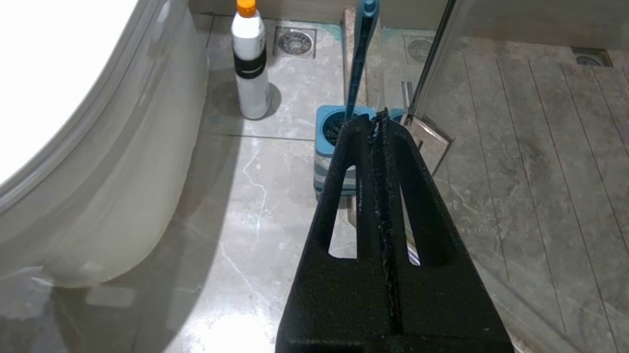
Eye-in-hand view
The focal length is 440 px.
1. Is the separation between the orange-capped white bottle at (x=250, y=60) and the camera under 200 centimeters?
Yes
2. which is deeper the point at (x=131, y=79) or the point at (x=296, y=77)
The point at (x=296, y=77)
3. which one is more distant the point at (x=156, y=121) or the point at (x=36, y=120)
The point at (x=156, y=121)
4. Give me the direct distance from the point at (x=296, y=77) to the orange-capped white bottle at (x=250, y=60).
~21.5 centimeters
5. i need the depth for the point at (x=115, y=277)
~73.6 centimeters
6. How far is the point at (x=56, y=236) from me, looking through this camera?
~48.0 centimeters
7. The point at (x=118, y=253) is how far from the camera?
~68.8 centimeters
